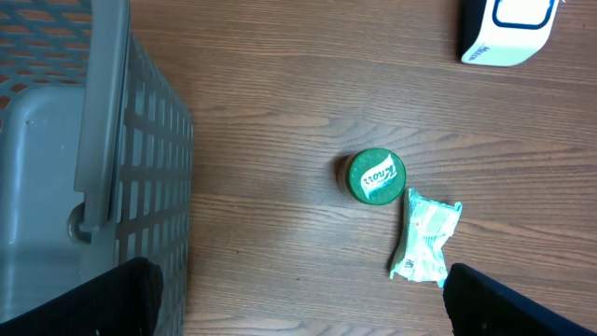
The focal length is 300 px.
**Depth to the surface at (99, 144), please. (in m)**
0.149 meters or so.

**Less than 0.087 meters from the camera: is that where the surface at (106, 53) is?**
nope

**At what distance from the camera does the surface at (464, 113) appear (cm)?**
The camera is 43.3 centimeters from the surface at (464, 113).

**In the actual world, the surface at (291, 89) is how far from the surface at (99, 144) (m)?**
0.309 meters or so.

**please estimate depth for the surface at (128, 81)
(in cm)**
It's 18.2 centimeters away.

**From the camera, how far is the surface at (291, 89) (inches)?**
I'd estimate 16.8 inches.

